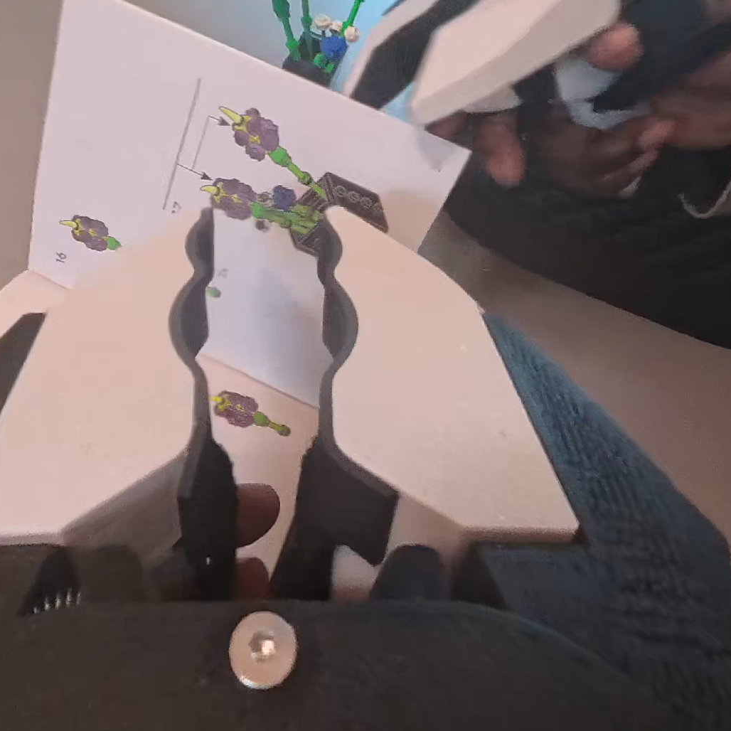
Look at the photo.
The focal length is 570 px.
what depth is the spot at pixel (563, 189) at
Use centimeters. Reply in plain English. Depth: 27.6 cm.
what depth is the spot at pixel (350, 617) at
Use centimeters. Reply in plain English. Depth: 5.8 cm.
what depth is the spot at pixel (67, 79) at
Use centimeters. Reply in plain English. Depth: 14.3 cm.
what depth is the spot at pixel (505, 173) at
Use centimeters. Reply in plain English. Depth: 19.7 cm.
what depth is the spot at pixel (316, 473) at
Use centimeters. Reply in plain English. Depth: 18.7 cm.
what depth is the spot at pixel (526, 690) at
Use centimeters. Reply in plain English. Depth: 5.6 cm.
